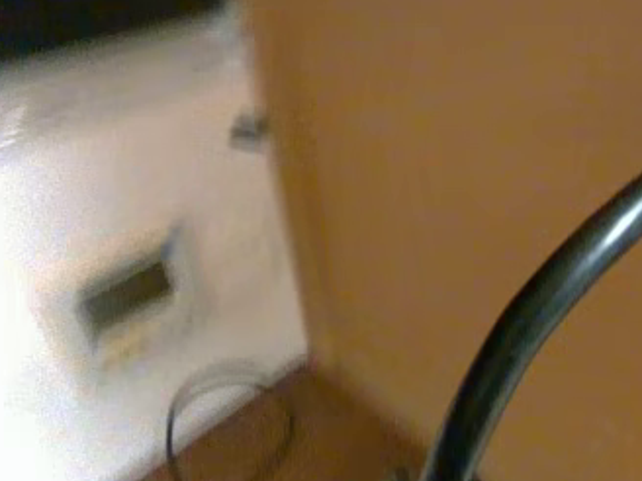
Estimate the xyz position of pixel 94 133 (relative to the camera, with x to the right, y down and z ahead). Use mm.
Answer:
(-163, -78, 510)

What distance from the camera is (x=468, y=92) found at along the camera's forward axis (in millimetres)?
419

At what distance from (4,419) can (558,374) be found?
45.1cm

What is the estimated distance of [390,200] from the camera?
1.776 feet

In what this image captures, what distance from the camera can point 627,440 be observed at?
0.437 metres

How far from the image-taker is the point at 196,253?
619mm

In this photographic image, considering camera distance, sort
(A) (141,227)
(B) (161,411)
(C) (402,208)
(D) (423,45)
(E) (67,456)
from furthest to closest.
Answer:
(B) (161,411) > (E) (67,456) > (A) (141,227) > (C) (402,208) > (D) (423,45)

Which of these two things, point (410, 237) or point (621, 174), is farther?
point (410, 237)

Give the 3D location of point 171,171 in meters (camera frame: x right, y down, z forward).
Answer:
(-0.121, -0.057, 0.565)

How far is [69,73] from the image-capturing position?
525 millimetres

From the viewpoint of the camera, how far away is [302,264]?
709mm

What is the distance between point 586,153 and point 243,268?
393 millimetres

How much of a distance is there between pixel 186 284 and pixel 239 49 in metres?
0.218

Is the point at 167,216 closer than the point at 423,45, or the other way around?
the point at 423,45

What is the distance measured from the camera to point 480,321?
0.516m

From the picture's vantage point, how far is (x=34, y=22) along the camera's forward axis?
1.678 ft

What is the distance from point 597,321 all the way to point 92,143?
15.39 inches

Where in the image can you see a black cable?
(599, 249)
